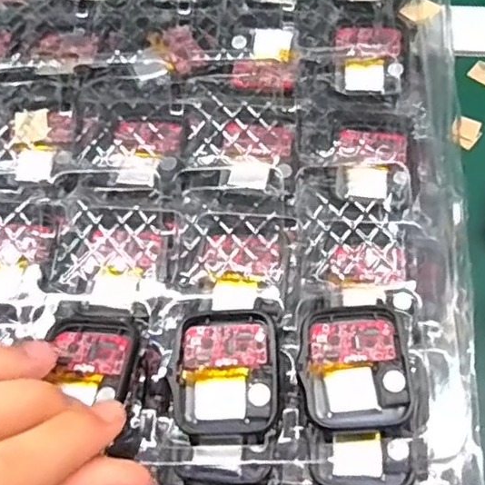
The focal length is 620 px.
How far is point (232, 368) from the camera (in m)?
0.218
